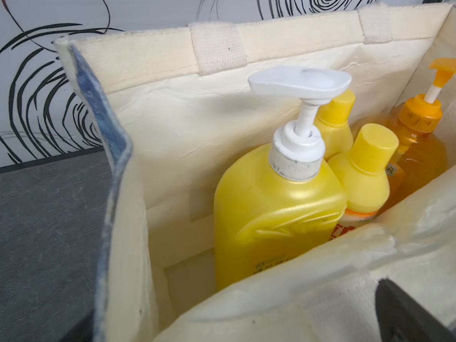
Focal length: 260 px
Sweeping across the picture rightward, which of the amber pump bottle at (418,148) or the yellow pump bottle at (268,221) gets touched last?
the amber pump bottle
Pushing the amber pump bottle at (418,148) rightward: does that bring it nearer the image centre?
no
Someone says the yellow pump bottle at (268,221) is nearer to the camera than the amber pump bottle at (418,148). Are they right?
yes
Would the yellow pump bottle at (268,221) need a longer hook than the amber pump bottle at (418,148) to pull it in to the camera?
no
